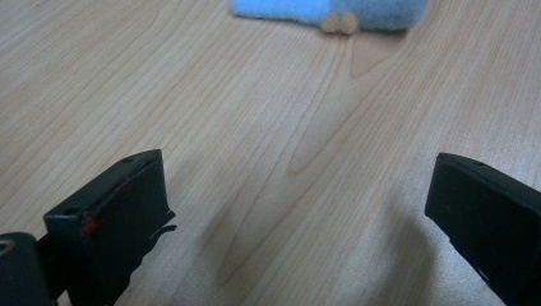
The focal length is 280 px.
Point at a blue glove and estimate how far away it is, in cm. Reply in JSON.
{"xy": [342, 15], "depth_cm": 13.9}
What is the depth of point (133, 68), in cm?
15.5
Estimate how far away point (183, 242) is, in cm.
10.7
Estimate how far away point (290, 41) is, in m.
0.149
